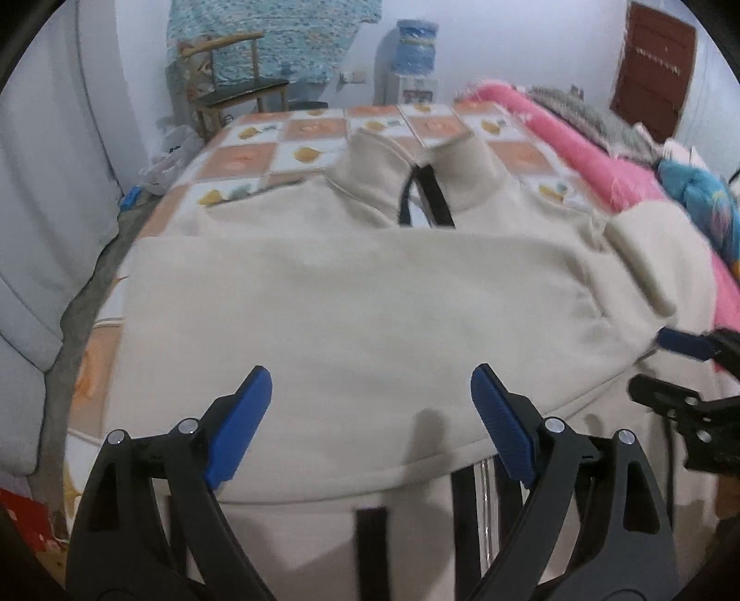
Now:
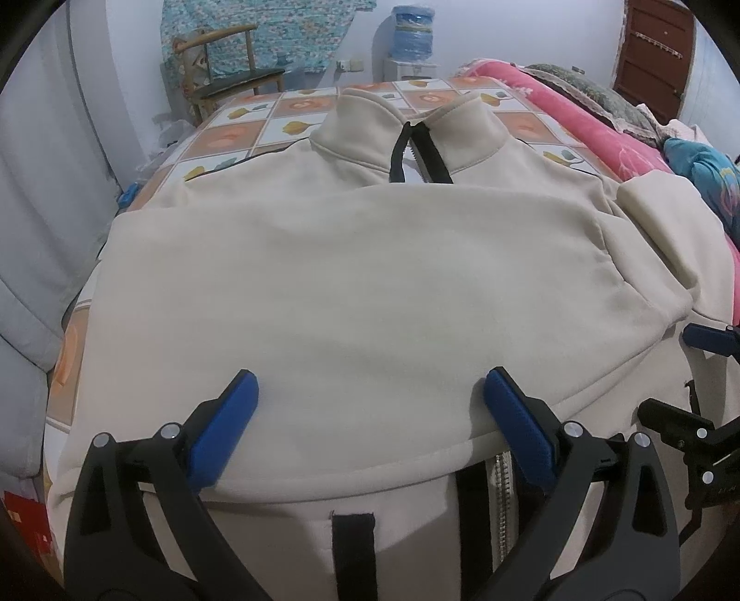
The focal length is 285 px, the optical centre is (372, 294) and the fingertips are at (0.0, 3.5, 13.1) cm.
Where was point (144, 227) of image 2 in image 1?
[170, 254]
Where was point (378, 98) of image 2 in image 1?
[388, 138]
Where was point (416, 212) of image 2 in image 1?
[421, 254]
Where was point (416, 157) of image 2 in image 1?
[420, 195]
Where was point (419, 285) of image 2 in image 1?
[422, 320]
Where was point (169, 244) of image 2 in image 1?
[196, 273]
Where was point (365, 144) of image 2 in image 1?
[376, 186]
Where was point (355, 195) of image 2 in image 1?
[367, 237]
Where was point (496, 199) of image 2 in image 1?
[491, 243]
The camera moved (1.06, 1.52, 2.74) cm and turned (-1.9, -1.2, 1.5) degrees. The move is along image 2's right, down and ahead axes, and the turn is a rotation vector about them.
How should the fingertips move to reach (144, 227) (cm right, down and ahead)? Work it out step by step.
In image 1: (170, 254)
Lens distortion: too large to triangulate
Depth ≈ 14.9 cm
Right of the camera ≈ -16.1 cm
Down from the camera ≈ -4.8 cm
Offset = (right, down, depth) - fingertips = (-16.1, -4.8, 14.9) - (0.0, 3.5, 13.1) = (-16.1, -8.3, 1.8) cm
Is that point where the fingertips would close? no
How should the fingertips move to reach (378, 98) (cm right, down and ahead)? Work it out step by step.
In image 1: (388, 138)
Lens distortion: too large to triangulate
Depth ≈ 18.3 cm
Right of the camera ≈ 0.4 cm
Down from the camera ≈ -15.3 cm
Offset = (right, down, depth) - fingertips = (0.4, -15.3, 18.3) - (0.0, 3.5, 13.1) = (0.4, -18.8, 5.2) cm
Is that point where the fingertips would close? no
